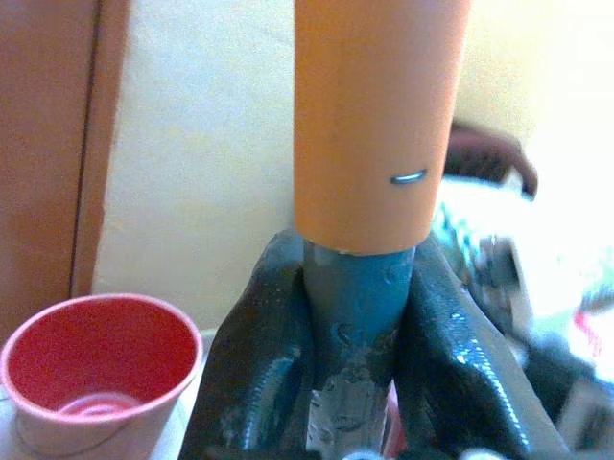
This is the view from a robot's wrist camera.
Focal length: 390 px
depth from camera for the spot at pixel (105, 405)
74.2 cm
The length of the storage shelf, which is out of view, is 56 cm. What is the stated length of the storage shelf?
56 cm
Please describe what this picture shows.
The picture shows an upright orange cylindrical object with a dark lower section between dark gripper fingers, with a red cup to the left and a bright, blurred background behind.
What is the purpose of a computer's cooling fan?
A cooling fan moves air to carry heat away from the computer's components.
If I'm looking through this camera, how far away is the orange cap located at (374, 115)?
5.4 cm
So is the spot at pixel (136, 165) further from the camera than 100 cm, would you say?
no
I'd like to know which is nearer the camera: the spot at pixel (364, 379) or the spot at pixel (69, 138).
the spot at pixel (364, 379)
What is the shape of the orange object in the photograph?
The orange object is cylindrical.
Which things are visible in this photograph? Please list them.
A red cup, an orange cylindrical object, dark gripper fingers, a pale wall, a brown vertical panel and a blurred background are visible.
